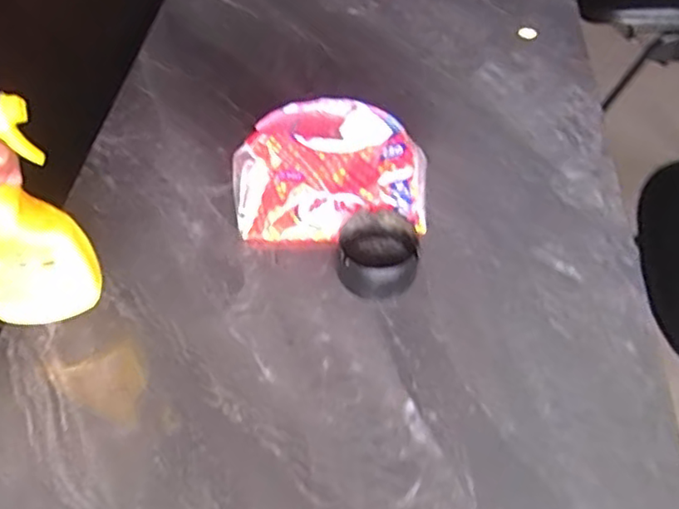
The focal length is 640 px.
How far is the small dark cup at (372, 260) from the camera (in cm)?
61.1
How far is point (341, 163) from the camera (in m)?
0.613
